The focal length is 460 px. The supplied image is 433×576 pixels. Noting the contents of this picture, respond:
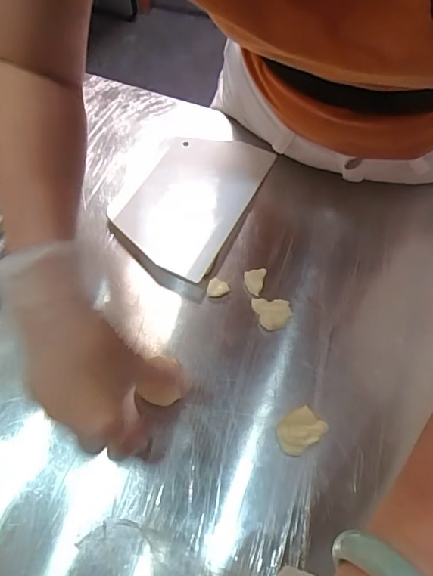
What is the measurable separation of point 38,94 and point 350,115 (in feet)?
0.850

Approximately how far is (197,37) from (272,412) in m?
2.044

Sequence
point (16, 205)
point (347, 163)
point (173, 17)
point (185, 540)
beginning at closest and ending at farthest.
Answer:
point (16, 205)
point (185, 540)
point (347, 163)
point (173, 17)

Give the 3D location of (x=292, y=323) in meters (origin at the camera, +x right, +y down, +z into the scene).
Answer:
(0.072, 0.033, 0.434)

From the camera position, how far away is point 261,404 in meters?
0.402

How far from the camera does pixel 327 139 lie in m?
0.433

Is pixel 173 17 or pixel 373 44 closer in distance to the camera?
pixel 373 44

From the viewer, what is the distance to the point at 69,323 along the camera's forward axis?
278 millimetres

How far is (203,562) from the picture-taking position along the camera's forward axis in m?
0.347

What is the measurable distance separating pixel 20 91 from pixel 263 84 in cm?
21.9

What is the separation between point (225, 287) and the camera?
44.5 cm

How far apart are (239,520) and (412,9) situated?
1.165 feet

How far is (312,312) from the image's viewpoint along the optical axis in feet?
1.447

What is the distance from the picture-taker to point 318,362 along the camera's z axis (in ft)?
1.372

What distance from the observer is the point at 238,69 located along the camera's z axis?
19.61 inches

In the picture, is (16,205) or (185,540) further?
(185,540)

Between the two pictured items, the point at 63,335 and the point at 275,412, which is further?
the point at 275,412

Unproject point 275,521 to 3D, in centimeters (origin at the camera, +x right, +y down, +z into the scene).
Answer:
(4.6, 18.4, 36.2)

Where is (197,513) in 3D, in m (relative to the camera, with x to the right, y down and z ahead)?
(-0.015, 0.179, 0.364)

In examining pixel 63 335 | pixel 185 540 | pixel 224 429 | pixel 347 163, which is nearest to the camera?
pixel 63 335

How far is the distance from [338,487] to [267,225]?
0.852ft

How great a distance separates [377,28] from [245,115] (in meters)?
0.305

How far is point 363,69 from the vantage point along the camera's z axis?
0.265 metres
